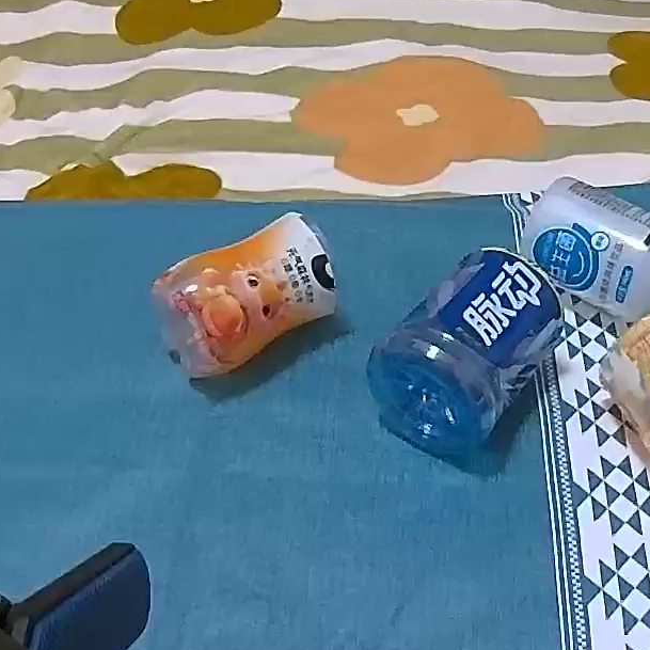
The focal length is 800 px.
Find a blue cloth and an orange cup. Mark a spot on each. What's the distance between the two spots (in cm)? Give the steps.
Blue cloth: pixel (280, 476), depth ≈ 37.1 cm
Orange cup: pixel (248, 307), depth ≈ 37.9 cm
Gap across the image ≈ 8.2 cm
Depth gap = 37.9 − 37.1 = 0.8 cm
Straight-line distance = √(gap across the image² + depth gap²) = √(8.2² + 0.8²) = 8.2 cm
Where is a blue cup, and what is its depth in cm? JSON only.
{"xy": [472, 359], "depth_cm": 34.2}
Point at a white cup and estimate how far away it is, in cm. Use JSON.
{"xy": [605, 247], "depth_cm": 40.7}
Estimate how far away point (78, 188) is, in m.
0.837
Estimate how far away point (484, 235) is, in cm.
49.0
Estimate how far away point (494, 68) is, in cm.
99.0
